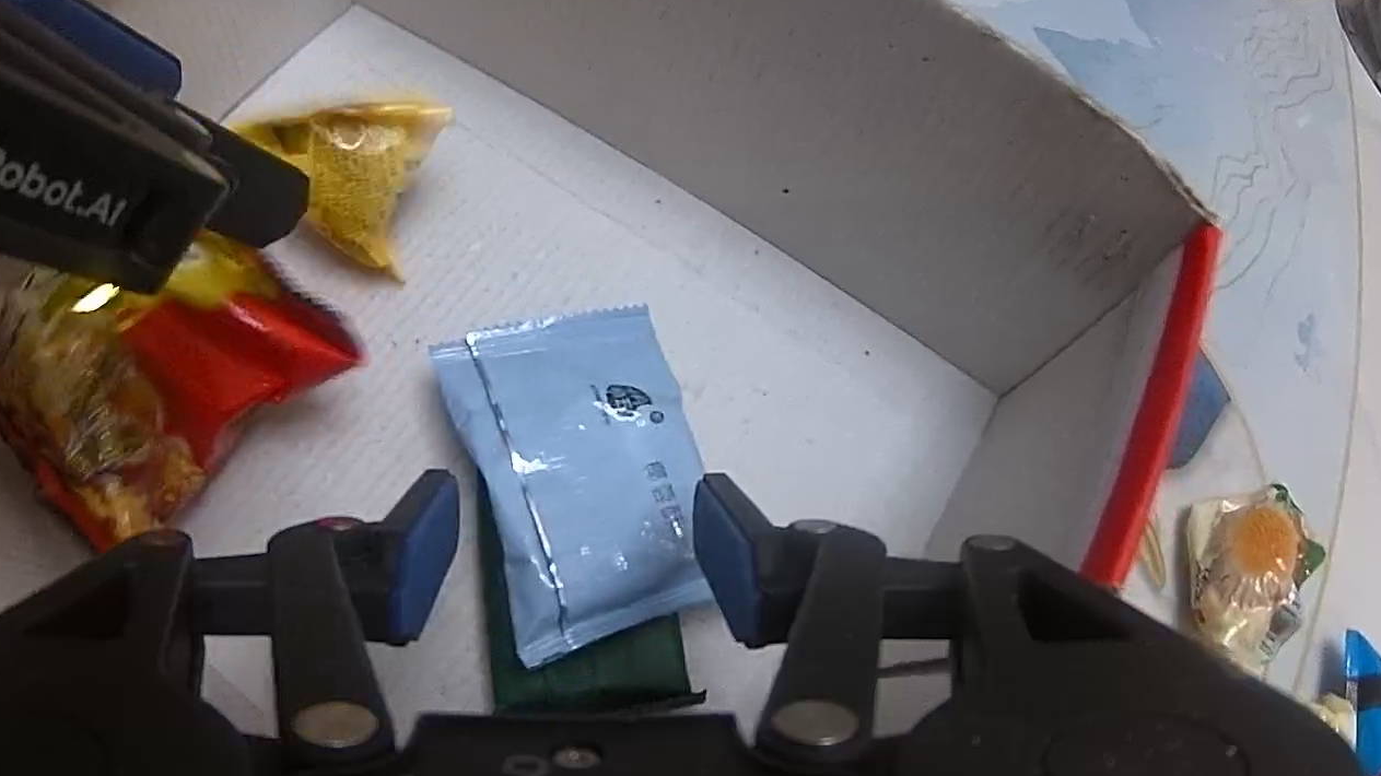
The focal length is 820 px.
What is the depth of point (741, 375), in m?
0.231
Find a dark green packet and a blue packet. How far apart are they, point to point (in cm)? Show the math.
Dark green packet: pixel (635, 668), depth ~ 18.1 cm
Blue packet: pixel (569, 412), depth ~ 19.4 cm
Difference across the image ~ 6.3 cm
Depth difference = 19.4 - 18.1 = 1.3 cm
Straight-line distance = sqrt(difference across the image**2 + depth difference**2) = sqrt(6.3**2 + 1.3**2) = 6.4 cm
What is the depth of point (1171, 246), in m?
0.150
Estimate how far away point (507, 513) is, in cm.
17.9
